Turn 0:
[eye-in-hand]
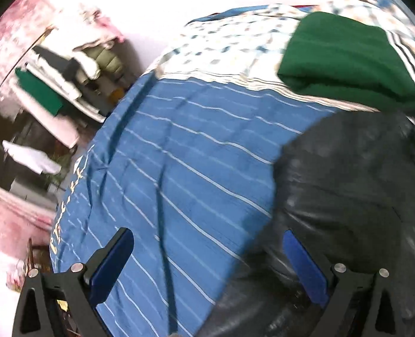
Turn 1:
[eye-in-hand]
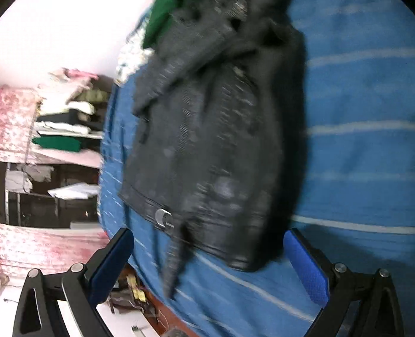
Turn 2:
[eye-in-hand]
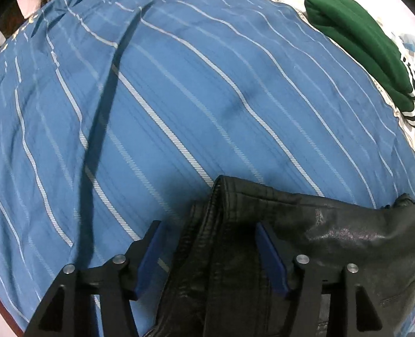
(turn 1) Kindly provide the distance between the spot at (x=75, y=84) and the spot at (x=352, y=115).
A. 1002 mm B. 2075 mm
B. 2075 mm

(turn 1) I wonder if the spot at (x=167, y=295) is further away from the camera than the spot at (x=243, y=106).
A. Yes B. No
A. Yes

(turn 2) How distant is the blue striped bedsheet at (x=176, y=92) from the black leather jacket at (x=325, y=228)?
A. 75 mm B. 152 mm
B. 152 mm

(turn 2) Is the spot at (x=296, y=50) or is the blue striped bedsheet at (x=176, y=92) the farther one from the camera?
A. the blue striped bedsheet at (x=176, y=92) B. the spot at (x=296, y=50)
B. the spot at (x=296, y=50)

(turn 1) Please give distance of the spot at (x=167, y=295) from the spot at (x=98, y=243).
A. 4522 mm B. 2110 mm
B. 2110 mm

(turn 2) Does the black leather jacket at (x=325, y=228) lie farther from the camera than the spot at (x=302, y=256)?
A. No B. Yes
B. Yes

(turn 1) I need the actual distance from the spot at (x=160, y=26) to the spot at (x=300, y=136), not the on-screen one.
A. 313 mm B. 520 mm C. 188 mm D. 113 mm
B. 520 mm

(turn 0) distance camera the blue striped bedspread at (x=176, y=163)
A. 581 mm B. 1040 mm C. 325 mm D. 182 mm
C. 325 mm

